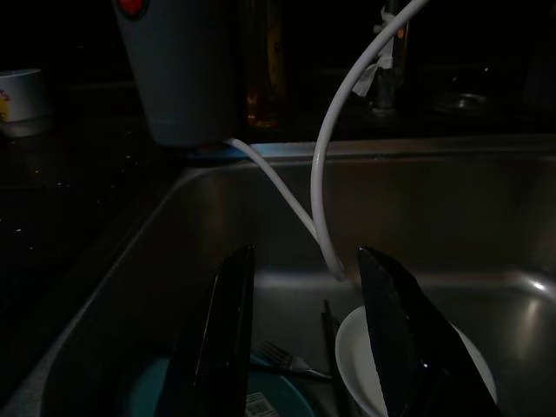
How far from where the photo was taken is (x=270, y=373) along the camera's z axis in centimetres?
35.6

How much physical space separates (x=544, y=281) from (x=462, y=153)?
7.72 inches

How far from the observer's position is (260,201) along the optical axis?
1.498 ft

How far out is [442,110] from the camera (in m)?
0.455

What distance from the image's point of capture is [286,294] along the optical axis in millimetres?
502

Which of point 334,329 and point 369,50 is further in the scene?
point 334,329

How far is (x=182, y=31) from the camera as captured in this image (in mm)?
351

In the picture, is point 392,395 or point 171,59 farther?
point 171,59

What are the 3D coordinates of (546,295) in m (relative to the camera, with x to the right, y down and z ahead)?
(0.337, 0.114, 0.437)

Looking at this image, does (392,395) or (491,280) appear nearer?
(392,395)

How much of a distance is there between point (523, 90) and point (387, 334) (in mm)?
523

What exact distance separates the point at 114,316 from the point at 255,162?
0.243 m

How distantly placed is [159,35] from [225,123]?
11.7 cm

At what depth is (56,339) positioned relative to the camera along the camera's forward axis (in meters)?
0.215

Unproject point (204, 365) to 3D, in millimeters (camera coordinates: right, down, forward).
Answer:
(-14, 30, 66)

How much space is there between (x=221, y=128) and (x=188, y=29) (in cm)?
11.1

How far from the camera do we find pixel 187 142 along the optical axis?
0.410 metres

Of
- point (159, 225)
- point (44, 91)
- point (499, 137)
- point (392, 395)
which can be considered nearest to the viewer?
point (392, 395)

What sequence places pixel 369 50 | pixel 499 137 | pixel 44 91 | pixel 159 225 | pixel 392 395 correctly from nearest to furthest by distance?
pixel 392 395 → pixel 369 50 → pixel 159 225 → pixel 499 137 → pixel 44 91

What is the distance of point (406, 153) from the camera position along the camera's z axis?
432mm

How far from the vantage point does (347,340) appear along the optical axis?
15.46 inches

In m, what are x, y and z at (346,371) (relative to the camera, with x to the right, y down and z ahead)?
(0.072, 0.174, 0.365)

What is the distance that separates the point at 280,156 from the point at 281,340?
236 millimetres
